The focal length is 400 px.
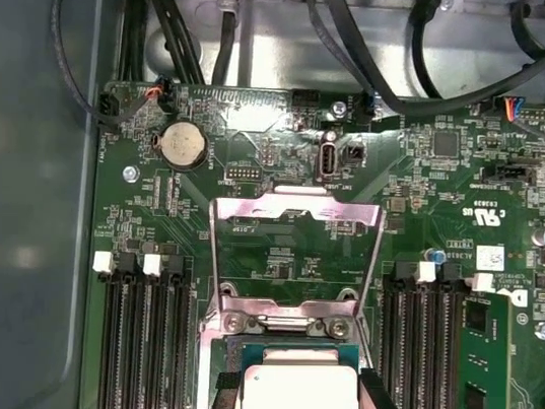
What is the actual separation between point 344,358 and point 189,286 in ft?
0.244

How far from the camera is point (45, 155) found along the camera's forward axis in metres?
0.147

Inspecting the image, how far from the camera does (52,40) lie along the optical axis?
15.0 centimetres

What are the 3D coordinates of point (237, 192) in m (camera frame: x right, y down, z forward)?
(-0.016, -0.005, 0.186)

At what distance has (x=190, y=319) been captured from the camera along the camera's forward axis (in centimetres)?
17.8

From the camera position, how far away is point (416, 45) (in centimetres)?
20.5

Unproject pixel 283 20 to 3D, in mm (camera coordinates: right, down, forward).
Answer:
(6, -94, 210)

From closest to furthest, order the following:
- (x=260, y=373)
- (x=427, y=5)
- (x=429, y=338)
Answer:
(x=260, y=373) < (x=429, y=338) < (x=427, y=5)

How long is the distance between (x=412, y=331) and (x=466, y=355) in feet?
0.078

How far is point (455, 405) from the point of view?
171 millimetres

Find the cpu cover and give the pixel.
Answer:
(298, 208)

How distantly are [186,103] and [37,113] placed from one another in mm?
67

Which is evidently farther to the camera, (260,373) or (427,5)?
(427,5)

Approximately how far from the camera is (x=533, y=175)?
18.8 centimetres

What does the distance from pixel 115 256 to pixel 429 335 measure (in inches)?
5.73

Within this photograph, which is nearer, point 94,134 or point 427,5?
point 94,134

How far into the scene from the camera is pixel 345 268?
0.601ft

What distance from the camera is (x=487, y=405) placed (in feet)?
0.506
